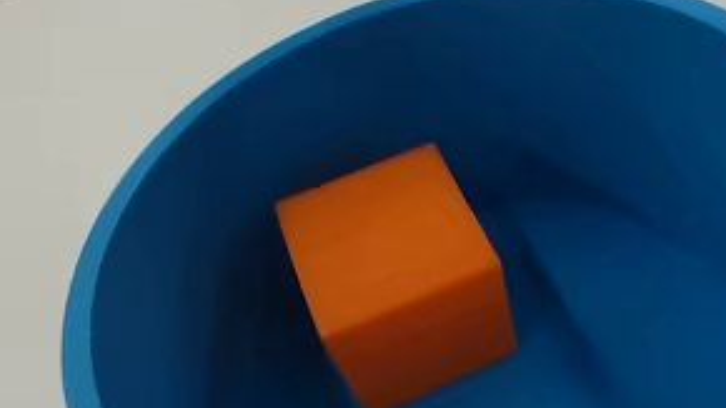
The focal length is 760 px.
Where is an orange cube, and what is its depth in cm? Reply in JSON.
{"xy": [396, 276], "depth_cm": 20.5}
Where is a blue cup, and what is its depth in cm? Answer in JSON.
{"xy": [138, 324], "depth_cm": 18.5}
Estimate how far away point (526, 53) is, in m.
0.217
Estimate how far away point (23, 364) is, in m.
0.302
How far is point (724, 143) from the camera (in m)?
0.193
